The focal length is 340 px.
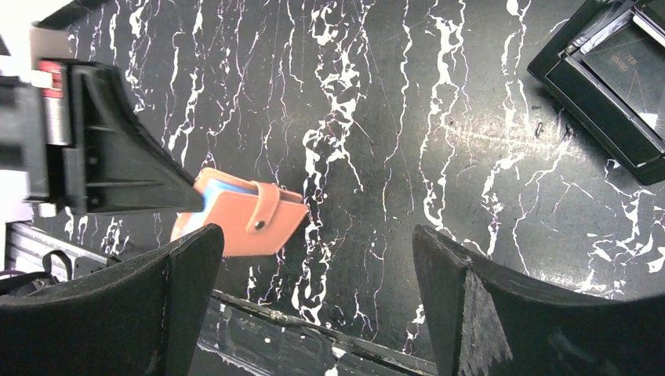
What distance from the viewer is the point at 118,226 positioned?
520mm

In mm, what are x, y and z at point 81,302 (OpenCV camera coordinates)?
(-50, 22, 67)

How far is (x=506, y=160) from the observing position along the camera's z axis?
296 millimetres

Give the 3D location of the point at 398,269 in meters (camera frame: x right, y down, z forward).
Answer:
(0.065, 0.077, 0.339)

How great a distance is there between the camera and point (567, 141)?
10.91 inches

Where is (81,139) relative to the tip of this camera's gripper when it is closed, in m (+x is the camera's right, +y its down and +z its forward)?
(-0.152, -0.051, 0.064)

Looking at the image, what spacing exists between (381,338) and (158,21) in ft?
1.65

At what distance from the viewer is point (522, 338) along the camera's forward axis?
0.06m

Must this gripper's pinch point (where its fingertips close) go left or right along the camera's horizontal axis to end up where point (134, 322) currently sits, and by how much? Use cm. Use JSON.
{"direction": "left", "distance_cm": 4.0}

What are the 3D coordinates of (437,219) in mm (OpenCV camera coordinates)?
(99, 27, 322)

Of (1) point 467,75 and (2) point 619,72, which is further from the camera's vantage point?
(1) point 467,75

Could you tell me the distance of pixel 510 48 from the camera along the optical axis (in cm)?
29.3

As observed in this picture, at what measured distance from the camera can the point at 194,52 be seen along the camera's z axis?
17.55 inches

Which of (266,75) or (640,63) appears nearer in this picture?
(640,63)

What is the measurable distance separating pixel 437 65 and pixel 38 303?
0.33 m

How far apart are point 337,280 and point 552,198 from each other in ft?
0.71

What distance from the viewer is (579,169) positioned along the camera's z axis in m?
0.27

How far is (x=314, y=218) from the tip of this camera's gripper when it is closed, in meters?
0.23

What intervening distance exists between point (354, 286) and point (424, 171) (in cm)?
13.9

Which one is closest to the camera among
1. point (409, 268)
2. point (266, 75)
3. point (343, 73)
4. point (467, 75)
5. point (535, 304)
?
point (535, 304)

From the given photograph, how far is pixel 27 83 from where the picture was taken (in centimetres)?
19.4

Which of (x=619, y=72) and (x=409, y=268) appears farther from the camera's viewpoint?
(x=409, y=268)

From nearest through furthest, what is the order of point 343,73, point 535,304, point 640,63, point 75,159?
point 535,304 < point 75,159 < point 640,63 < point 343,73

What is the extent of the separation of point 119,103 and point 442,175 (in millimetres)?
269

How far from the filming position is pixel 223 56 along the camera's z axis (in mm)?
426

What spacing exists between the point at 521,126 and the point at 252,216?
0.792 ft

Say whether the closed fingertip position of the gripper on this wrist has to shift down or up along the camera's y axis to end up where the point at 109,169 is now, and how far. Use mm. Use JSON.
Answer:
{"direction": "up", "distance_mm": 33}
